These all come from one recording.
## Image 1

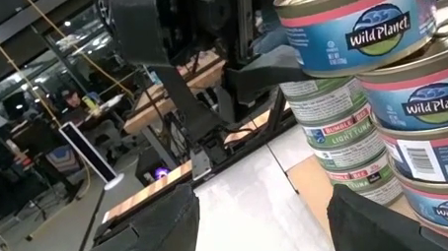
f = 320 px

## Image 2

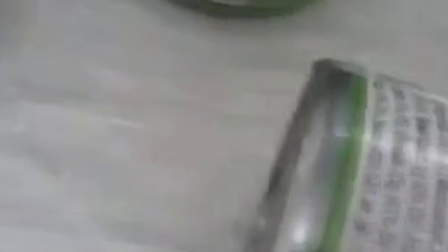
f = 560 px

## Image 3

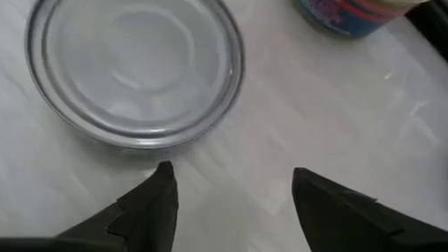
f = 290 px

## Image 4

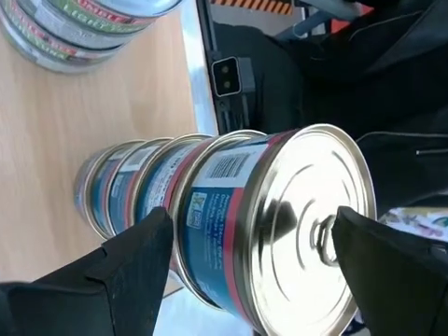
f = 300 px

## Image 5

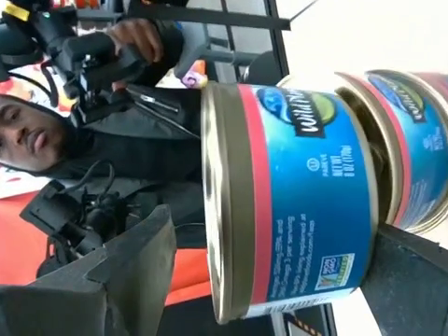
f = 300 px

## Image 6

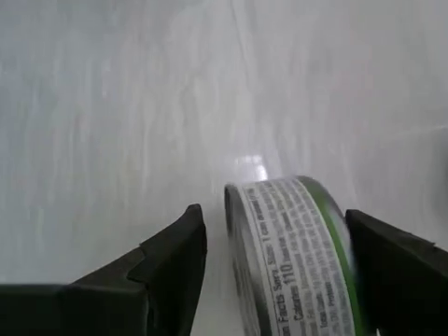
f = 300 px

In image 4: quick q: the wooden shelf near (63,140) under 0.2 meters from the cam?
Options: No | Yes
No
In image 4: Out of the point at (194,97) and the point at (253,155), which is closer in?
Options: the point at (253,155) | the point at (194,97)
the point at (253,155)
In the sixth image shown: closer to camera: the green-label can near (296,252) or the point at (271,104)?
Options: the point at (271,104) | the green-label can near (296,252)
the green-label can near (296,252)
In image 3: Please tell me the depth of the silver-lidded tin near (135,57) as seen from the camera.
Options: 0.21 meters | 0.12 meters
0.12 meters
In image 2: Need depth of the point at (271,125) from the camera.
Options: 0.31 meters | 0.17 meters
0.17 meters
